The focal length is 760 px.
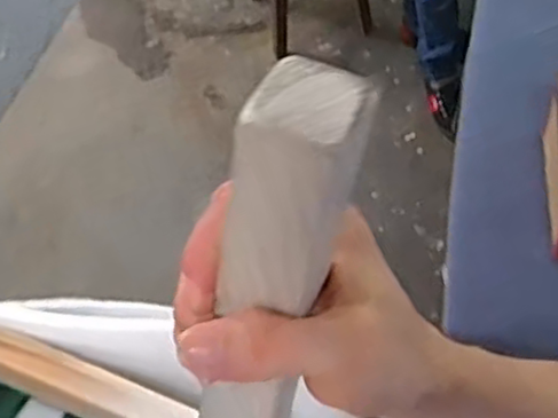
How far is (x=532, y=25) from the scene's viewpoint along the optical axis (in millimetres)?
1129

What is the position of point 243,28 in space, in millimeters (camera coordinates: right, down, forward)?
(-86, -512, 2239)

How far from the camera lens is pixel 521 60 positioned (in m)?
1.132

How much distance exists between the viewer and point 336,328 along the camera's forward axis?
0.292 m

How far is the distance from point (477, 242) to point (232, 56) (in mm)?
1370

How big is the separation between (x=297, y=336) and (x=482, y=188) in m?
0.717

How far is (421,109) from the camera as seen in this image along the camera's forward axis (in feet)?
6.559

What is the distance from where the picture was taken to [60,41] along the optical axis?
88.01 inches

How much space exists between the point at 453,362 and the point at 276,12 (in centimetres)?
181.0

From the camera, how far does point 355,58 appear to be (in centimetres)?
208.9

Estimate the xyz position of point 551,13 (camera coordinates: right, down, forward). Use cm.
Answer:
(42.2, -30.7, 112.7)

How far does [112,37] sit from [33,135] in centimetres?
34.1

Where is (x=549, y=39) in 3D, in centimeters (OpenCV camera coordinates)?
(41.6, -26.4, 112.1)

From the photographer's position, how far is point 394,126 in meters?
2.041

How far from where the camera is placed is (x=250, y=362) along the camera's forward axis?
0.286m

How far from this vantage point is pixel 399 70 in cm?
204.1
